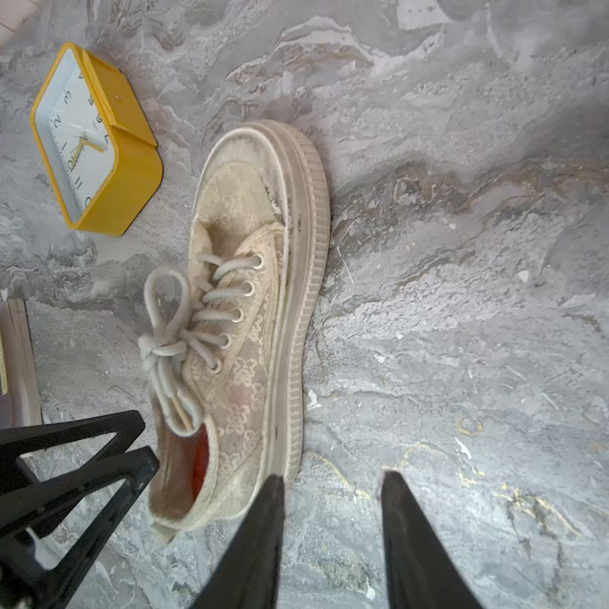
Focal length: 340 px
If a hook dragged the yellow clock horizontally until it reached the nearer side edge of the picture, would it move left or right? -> left
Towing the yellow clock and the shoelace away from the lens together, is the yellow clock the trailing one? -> no
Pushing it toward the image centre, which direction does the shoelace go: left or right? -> right
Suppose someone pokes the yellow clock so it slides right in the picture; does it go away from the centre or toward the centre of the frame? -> toward the centre
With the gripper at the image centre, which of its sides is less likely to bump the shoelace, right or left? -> right
